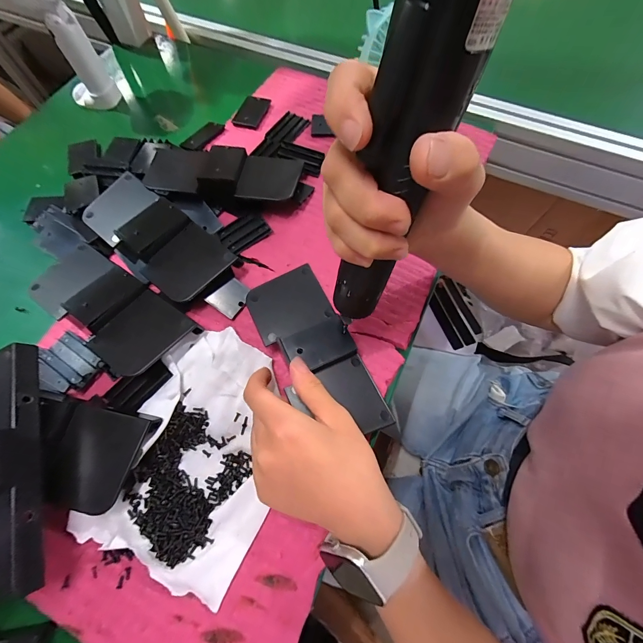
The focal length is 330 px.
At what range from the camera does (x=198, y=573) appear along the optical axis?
0.779ft

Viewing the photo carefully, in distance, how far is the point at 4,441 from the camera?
22.0cm

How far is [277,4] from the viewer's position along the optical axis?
3.545 feet

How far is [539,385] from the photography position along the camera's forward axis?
42.3 centimetres

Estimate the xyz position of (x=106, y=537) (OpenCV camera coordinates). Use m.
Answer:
(-0.161, 0.162, 0.244)

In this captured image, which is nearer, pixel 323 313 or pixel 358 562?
pixel 358 562

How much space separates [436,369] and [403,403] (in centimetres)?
7.8

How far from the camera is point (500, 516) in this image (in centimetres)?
34.3

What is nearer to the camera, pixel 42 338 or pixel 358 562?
pixel 358 562

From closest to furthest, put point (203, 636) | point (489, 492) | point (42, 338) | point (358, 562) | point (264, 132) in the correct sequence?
1. point (358, 562)
2. point (203, 636)
3. point (42, 338)
4. point (489, 492)
5. point (264, 132)

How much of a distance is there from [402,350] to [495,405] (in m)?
0.200

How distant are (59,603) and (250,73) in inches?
24.89

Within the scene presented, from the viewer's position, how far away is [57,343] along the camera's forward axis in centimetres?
30.1

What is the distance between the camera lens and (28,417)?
23.7 centimetres

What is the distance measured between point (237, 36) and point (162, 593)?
712mm

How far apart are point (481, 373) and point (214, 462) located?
0.416 meters

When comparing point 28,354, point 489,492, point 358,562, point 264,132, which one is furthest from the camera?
point 264,132

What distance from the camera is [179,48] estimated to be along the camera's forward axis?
1.730 ft

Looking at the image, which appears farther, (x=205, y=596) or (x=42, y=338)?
(x=42, y=338)

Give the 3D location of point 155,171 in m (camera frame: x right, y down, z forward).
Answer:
(-0.192, -0.174, 0.377)

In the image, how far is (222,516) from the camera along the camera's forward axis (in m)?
0.250

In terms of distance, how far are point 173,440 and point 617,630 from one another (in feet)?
1.003

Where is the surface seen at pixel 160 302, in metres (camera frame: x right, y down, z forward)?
(-0.149, -0.017, 0.302)
